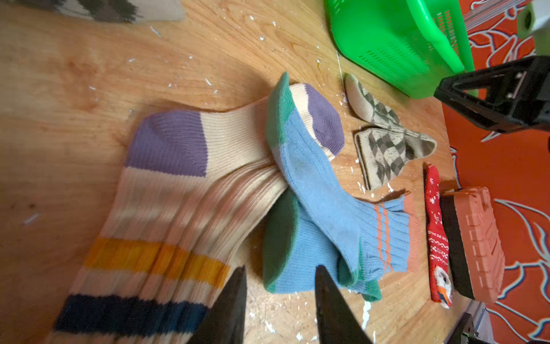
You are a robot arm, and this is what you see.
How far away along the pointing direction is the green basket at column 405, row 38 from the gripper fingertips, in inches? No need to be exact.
roughly 8 inches
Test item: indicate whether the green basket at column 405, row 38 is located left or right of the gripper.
right
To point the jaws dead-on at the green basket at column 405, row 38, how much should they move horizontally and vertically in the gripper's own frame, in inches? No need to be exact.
right: 6 inches and up: 4 inches
